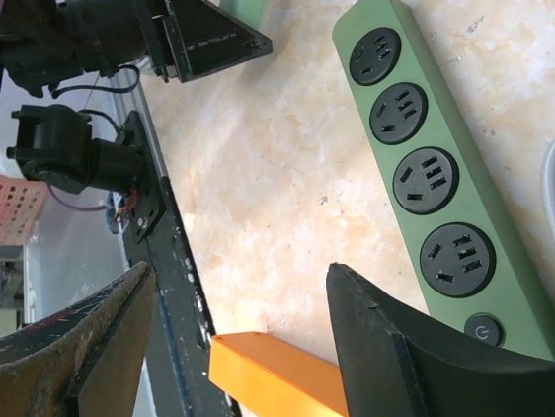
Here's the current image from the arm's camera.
1. For someone standing opposite the camera and facing it, is the green power strip at (486, 297) to their left or right of the orange strip at (281, 381)? Return JSON.
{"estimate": "left"}
2. To narrow the gap between the green power strip at (486, 297) and the orange strip at (281, 381) by nudging only the orange strip at (281, 381), which side of the orange strip at (281, 381) do you touch, right or left, in the camera's view? Return JSON.
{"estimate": "left"}
